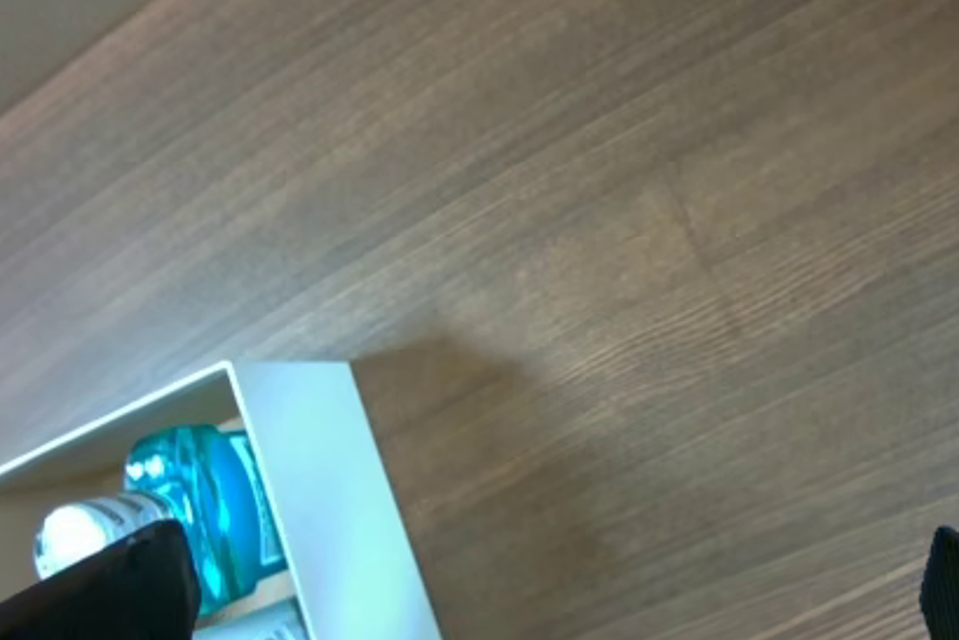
The scene depth at the teal mouthwash bottle is 12 inches.
The sideways correction needed to align the end effector with the teal mouthwash bottle is 6 inches to the left.
